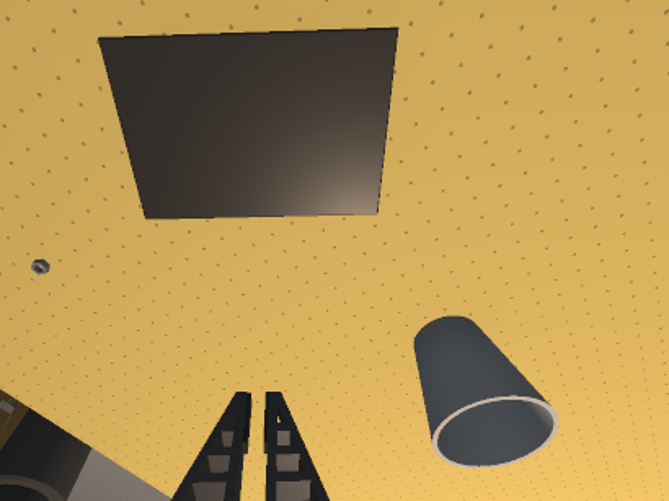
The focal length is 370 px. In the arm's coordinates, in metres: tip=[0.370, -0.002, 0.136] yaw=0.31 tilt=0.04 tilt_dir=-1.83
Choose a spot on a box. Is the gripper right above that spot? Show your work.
Box: pixel (255, 119)
Going straight down, the gripper lands at: (272, 239)
Gap right in the picture ≈ -0.002 m
Gap up in the picture ≈ 0.085 m
Picture right, in the arm's axes = (cos(yaw), sin(yaw)) = (cos(0.31), sin(0.31)) = (0.952, 0.305)
Picture up, in the arm's axes = (-sin(yaw), cos(yaw)) = (-0.305, 0.952)
Move = gap right × picture right + gap up × picture up = -0.002 × (0.952, 0.305) + 0.085 × (-0.305, 0.952) = (-0.028, 0.080) m
Goal = tip + move = (0.370, -0.002) + (-0.028, 0.080) = (0.342, 0.078) m
Length of the move = √((-0.028)² + 0.080²) = 0.085 m
Lined up (within 0.02 m)? 0.085 ≥ 0.02, so no
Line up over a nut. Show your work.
Nut: pixel (39, 263)
Going straight down, the gripper lands at: (272, 239)
Gap right in the picture ≈ -0.160 m
Gap up in the picture ≈ -0.016 m
Picture right, in the arm's axes = (cos(yaw), sin(yaw)) = (cos(0.31), sin(0.31)) = (0.952, 0.305)
Picture up, in the arm's axes = (-sin(yaw), cos(yaw)) = (-0.305, 0.952)
Move = gap right × picture right + gap up × picture up = -0.160 × (0.952, 0.305) + (-0.016) × (-0.305, 0.952) = (-0.147, -0.064) m
Goal = tip + move = (0.370, -0.002) + (-0.147, -0.064) = (0.223, -0.066) m
Length of the move = √((-0.147)² + (-0.064)²) = 0.160 m
Lined up before the move (within 0.02 m)? 0.160 ≥ 0.02, so no
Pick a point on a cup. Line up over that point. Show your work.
Cup: pixel (470, 381)
Going straight down, the gripper lands at: (272, 239)
Gap right in the picture ≈ 0.121 m
Gap up in the picture ≈ -0.061 m
Picture right, in the arm's axes = (cos(yaw), sin(yaw)) = (cos(0.31), sin(0.31)) = (0.952, 0.305)
Picture up, in the arm's axes = (-sin(yaw), cos(yaw)) = (-0.305, 0.952)
Move = gap right × picture right + gap up × picture up = 0.121 × (0.952, 0.305) + (-0.061) × (-0.305, 0.952) = (0.134, -0.021) m
Goal = tip + move = (0.370, -0.002) + (0.134, -0.021) = (0.504, -0.023) m
Length of the move = √(0.134² + (-0.021)²) = 0.136 m
Lined up before the move (within 0.02 m)? 0.136 ≥ 0.02, so no
